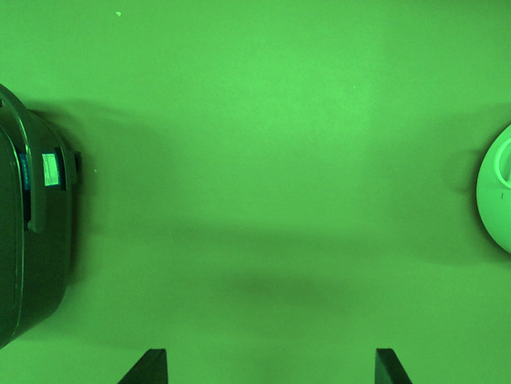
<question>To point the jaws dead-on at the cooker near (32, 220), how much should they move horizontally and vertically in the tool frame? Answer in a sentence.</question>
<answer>In the wrist camera view, aligning the jaws with the cooker near (32, 220) takes a move of 329 mm to the left and 40 mm up.</answer>
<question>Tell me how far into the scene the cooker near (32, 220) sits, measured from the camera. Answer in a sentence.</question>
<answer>The estimated depth of the cooker near (32, 220) from the camera is 453 mm.</answer>
